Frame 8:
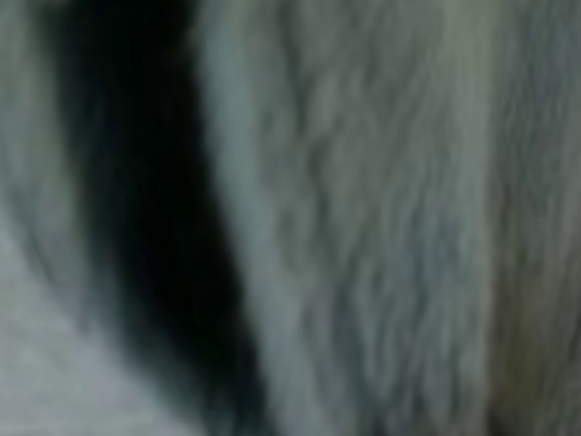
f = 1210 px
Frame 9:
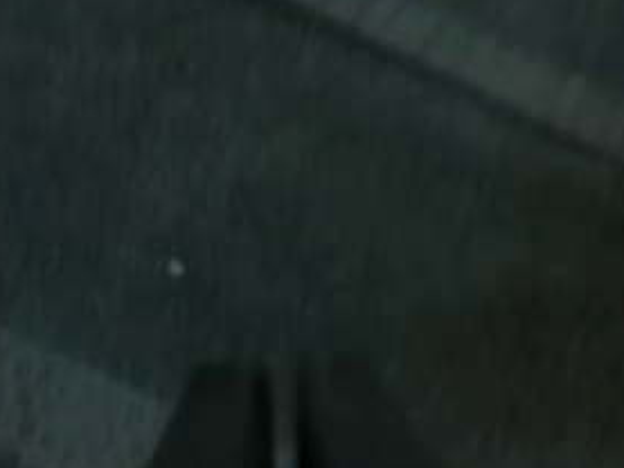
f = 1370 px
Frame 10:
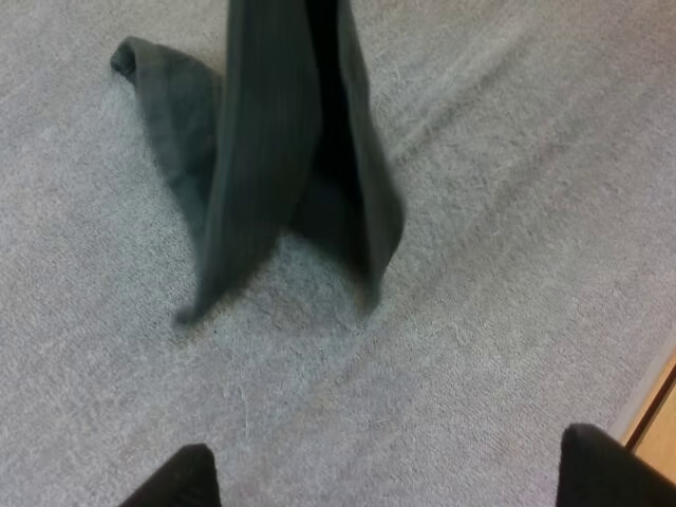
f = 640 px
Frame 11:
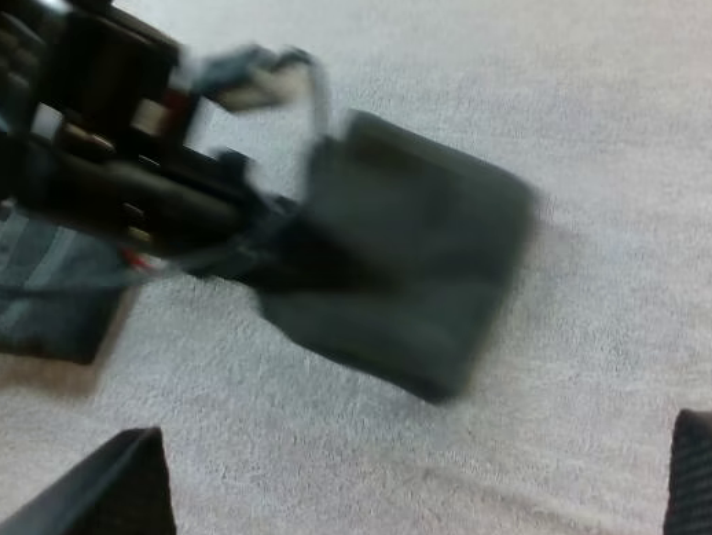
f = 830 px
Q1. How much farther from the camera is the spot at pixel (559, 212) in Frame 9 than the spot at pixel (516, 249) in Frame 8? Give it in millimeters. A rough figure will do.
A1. 163 mm.

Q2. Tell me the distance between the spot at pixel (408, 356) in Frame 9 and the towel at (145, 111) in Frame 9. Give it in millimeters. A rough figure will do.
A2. 82 mm.

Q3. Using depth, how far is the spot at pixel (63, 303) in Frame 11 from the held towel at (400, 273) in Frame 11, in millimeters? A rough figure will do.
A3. 282 mm.

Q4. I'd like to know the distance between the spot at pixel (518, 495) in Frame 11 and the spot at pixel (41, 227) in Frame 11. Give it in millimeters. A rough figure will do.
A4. 447 mm.

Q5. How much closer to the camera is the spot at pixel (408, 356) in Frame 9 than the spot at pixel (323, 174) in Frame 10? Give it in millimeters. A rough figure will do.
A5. 117 mm.

